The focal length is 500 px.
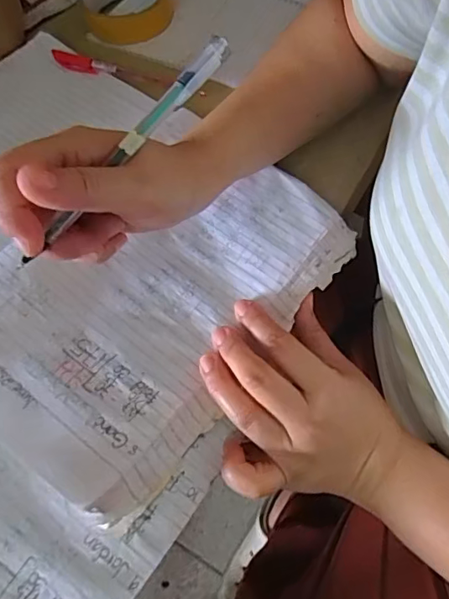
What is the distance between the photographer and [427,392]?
0.343m

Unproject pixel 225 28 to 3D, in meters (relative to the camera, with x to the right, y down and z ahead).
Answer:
(0.000, -0.275, 0.475)

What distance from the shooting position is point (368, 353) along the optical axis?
0.457 meters

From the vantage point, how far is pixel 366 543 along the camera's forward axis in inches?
18.36

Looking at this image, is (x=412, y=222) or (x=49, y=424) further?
(x=49, y=424)

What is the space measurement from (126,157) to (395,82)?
26.3 centimetres

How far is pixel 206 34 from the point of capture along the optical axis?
0.476 m

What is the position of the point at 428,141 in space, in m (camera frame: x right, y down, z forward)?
(0.109, -0.085, 0.244)

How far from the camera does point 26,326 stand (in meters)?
0.357

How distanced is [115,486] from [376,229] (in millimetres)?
209

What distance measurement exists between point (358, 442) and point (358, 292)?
155 mm

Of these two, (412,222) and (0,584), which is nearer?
(412,222)

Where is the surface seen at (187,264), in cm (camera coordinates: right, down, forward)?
(-2.3, -2.9, 37.1)

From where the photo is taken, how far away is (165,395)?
0.336m

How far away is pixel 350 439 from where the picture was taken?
1.072 ft

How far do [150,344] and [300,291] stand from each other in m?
0.104

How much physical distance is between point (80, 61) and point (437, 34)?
35.5 cm

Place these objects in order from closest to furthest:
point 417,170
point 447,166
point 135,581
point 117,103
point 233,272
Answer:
point 447,166 → point 417,170 → point 135,581 → point 233,272 → point 117,103

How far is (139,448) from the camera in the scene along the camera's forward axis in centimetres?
32.4

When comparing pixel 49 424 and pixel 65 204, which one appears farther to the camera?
pixel 49 424

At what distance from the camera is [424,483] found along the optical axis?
32.7 cm

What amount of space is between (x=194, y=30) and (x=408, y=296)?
1.161ft

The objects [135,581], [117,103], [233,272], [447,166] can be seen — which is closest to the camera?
[447,166]
